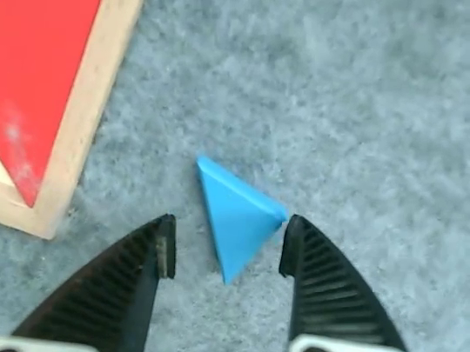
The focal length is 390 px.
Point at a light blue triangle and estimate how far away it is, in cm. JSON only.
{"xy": [237, 215], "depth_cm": 12.7}
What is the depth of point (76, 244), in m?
0.14
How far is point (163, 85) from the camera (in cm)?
12.1
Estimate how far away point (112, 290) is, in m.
0.09
